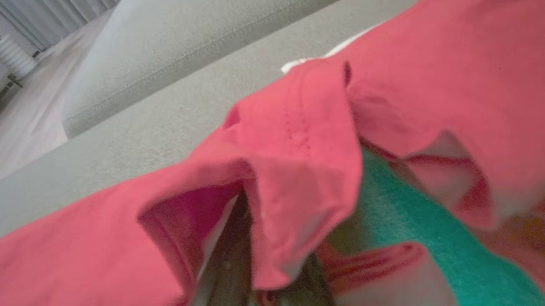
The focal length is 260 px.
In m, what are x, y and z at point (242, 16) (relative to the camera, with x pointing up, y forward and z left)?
(0.202, 0.390, 0.044)

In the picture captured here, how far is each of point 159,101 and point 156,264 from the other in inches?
7.06

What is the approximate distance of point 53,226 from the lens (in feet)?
0.458

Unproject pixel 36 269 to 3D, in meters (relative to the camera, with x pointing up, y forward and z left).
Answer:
(-0.062, 0.125, 0.124)

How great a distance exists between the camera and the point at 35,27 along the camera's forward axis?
9.270ft

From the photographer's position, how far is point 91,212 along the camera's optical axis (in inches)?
5.42

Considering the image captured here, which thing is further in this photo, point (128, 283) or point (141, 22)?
point (141, 22)

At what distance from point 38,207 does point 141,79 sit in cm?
26.8

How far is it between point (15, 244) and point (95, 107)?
33.9cm

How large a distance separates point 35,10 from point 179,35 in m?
3.672

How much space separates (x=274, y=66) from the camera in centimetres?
20.4

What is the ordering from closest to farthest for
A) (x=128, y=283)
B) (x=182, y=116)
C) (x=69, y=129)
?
(x=128, y=283), (x=182, y=116), (x=69, y=129)

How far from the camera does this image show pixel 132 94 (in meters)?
0.411

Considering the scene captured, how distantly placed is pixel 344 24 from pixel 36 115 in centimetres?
210.5

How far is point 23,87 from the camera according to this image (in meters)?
2.230

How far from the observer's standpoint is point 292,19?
1.263 feet

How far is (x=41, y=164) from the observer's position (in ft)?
0.840

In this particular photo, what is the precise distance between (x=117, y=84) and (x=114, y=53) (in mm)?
84

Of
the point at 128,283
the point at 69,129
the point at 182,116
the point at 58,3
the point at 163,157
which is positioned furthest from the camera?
the point at 58,3

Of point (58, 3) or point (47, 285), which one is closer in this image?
point (47, 285)

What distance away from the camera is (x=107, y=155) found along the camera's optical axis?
0.205 metres

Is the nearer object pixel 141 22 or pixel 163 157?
pixel 163 157

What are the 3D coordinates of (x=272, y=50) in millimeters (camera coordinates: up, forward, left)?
(90, 232, 0)
